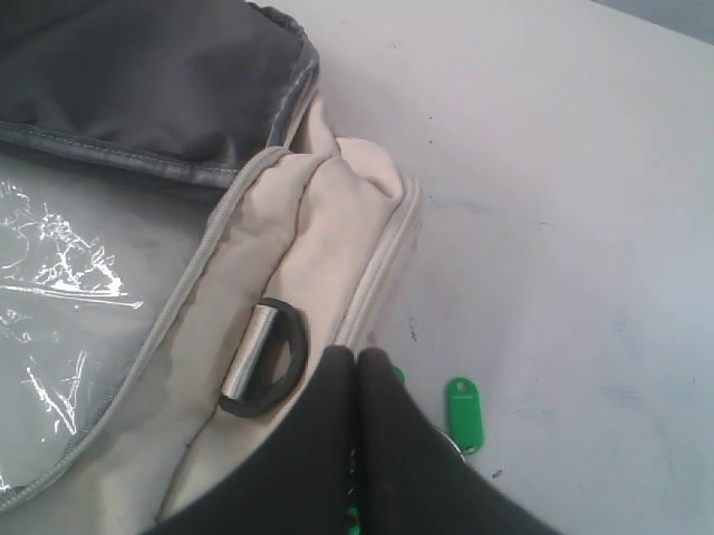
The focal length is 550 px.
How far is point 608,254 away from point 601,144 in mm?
99

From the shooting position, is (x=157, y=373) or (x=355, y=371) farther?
(x=157, y=373)

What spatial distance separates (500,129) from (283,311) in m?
0.297

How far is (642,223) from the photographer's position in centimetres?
43.4

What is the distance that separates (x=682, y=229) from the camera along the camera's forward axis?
0.435 meters

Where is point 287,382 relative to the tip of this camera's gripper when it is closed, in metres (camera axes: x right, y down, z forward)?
(-0.026, 0.023, 0.095)

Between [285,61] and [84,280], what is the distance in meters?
0.172

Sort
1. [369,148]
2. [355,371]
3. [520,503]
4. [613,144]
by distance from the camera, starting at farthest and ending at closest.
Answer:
1. [613,144]
2. [520,503]
3. [369,148]
4. [355,371]

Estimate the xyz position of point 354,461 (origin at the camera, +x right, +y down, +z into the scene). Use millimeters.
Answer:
(0, 40, 100)

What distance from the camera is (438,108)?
1.497 feet

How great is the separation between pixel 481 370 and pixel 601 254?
135 mm

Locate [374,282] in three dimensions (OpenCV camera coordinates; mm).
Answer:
(7, 16, 223)

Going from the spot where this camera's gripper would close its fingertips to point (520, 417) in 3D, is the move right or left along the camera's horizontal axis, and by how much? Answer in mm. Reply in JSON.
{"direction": "right", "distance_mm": 111}

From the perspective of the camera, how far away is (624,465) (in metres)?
0.365

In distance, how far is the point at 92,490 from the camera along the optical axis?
19.3cm

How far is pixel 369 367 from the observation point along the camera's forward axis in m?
0.106

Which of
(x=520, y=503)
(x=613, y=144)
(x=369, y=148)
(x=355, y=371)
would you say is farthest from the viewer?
(x=613, y=144)

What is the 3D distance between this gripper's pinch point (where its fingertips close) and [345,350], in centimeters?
1.1

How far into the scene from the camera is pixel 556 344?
0.391m

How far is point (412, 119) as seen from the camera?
1.475 feet

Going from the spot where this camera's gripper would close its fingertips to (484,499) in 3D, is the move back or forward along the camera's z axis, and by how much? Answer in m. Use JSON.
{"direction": "back", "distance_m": 0.053}

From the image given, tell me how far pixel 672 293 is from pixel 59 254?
1.361ft

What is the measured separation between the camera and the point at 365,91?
455mm

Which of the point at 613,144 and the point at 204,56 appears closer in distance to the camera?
the point at 204,56

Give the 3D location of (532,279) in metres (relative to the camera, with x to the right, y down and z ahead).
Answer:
(0.131, 0.026, 0.408)

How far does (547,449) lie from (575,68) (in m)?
0.320

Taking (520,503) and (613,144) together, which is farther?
(613,144)
